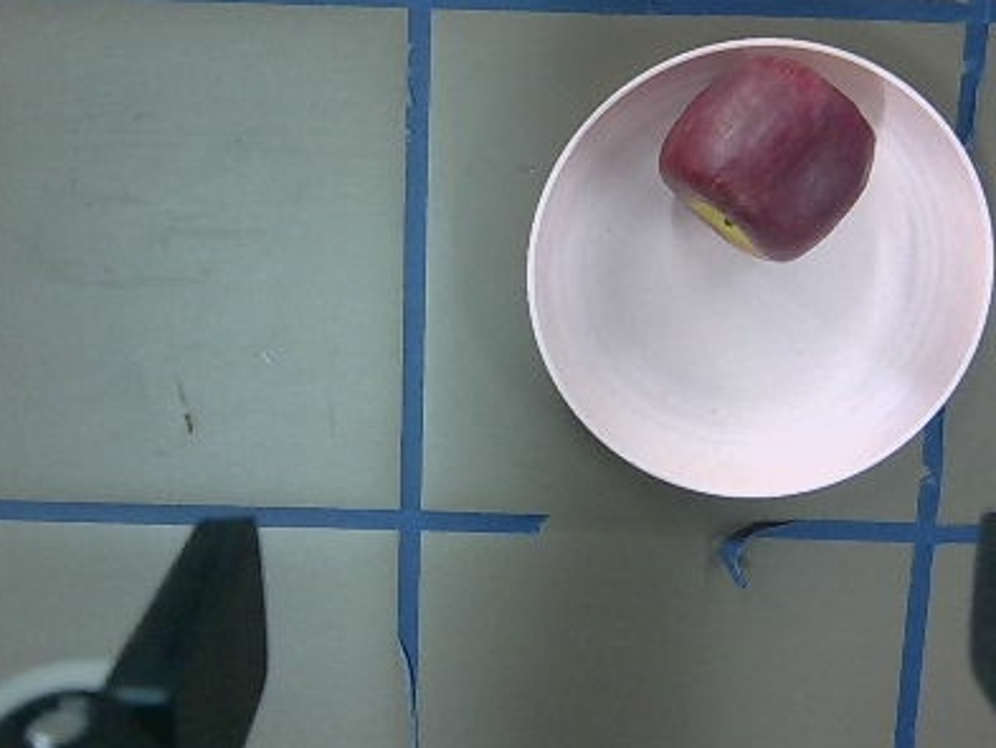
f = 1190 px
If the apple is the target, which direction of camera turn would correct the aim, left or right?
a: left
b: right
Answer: b
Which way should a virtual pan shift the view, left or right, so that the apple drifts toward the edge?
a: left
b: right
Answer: a
